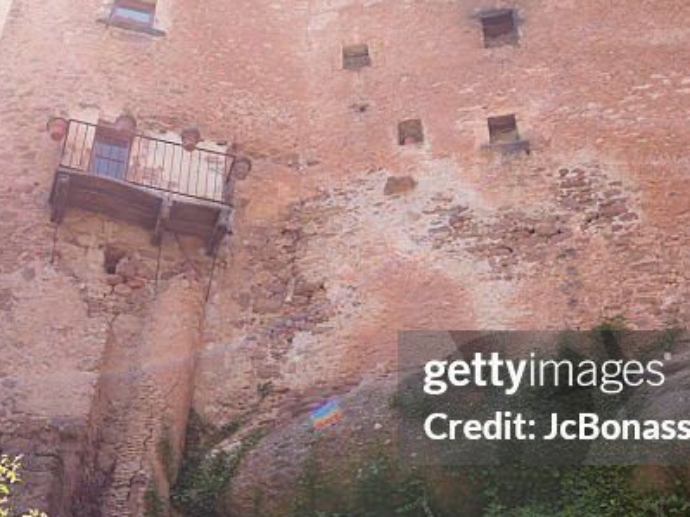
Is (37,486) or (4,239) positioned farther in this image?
(4,239)

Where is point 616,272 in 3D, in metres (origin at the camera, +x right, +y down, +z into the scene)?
(3.31, 0.15, 14.77)

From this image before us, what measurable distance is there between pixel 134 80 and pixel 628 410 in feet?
27.8

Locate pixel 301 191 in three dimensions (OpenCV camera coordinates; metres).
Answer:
(-0.64, -0.98, 16.87)

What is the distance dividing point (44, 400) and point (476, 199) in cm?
661

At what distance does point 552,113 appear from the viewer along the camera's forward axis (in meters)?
17.1

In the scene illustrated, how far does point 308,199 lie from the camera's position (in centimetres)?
1673

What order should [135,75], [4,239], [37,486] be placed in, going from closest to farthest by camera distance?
[37,486], [4,239], [135,75]

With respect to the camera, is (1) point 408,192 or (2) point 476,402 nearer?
(2) point 476,402

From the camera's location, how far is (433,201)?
644 inches

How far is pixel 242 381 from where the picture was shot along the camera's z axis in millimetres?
14665

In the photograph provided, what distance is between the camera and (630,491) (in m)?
11.9

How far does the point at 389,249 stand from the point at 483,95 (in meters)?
3.32

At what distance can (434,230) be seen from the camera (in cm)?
1591

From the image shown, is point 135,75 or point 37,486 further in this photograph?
point 135,75

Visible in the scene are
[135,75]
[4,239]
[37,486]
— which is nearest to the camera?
[37,486]

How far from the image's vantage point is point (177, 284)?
15.0m

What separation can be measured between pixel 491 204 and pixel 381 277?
1.92m

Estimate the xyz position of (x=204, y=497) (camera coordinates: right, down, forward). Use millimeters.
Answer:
(-1564, 2639, 12938)

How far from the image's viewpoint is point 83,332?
44.9ft

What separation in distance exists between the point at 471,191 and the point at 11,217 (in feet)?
20.6

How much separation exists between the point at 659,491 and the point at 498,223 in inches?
195

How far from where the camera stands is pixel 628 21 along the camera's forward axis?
1805 centimetres
